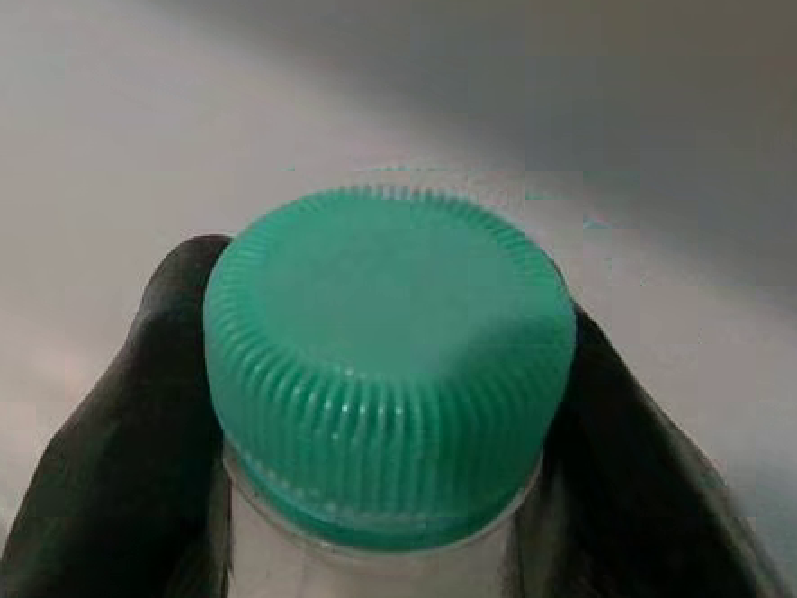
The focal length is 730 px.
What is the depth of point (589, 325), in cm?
7.3
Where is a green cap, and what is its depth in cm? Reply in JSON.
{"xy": [389, 328], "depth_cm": 6.3}
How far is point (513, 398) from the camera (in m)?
0.06
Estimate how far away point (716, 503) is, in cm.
6.0
